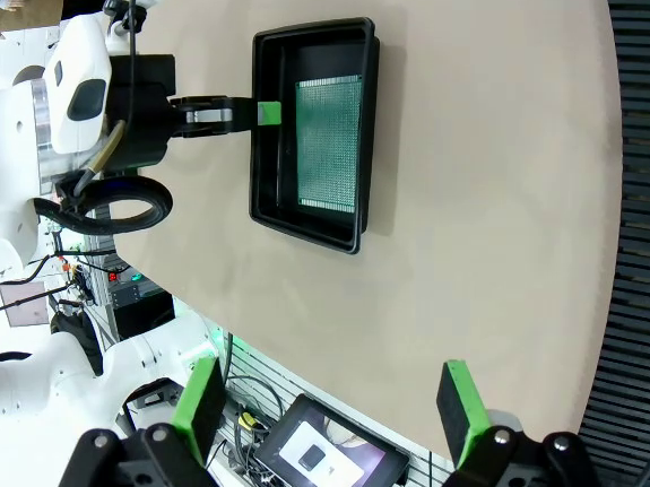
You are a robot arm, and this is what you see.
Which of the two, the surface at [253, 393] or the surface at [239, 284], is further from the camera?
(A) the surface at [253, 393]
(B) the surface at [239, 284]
A
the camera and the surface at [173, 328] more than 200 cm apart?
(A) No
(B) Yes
A
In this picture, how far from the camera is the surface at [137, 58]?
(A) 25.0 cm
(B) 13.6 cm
A
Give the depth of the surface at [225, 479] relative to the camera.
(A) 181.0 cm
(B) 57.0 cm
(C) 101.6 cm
C
